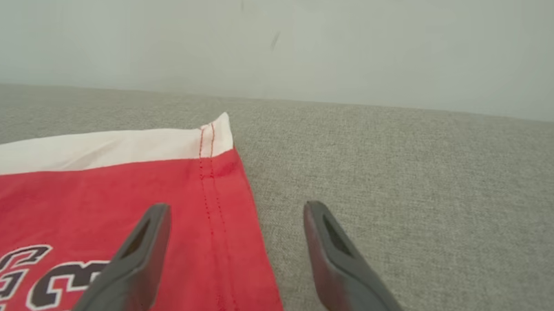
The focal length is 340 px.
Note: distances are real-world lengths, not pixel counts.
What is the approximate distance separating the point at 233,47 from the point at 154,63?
0.345 ft

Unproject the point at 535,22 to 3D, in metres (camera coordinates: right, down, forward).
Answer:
(0.231, -0.118, 0.326)

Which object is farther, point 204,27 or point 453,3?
point 204,27

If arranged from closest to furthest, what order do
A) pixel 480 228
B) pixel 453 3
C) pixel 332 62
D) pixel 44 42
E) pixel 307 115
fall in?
pixel 480 228
pixel 307 115
pixel 453 3
pixel 332 62
pixel 44 42

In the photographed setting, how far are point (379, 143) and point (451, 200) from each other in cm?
5.9

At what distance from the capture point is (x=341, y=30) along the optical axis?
1.189ft

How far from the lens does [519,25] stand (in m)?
0.330

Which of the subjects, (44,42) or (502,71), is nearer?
(502,71)

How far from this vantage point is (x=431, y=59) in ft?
1.179

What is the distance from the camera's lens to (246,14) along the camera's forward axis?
1.219 ft

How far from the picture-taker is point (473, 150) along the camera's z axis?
0.633ft

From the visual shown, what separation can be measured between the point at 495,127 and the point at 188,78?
1.070 ft

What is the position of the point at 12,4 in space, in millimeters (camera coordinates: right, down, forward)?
(-331, -192, 412)

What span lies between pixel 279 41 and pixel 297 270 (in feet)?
0.996

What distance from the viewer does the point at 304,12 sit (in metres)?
0.360

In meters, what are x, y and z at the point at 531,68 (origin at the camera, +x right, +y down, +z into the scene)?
(0.243, -0.083, 0.345)

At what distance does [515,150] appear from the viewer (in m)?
0.192

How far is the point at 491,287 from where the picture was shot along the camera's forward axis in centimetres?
11.4

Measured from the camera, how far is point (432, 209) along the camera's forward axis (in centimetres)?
14.9

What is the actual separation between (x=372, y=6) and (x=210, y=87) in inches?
7.68

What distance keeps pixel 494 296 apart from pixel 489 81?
0.307m

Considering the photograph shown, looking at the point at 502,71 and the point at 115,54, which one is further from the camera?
the point at 115,54

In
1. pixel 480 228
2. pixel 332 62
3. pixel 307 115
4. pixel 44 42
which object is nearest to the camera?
pixel 480 228
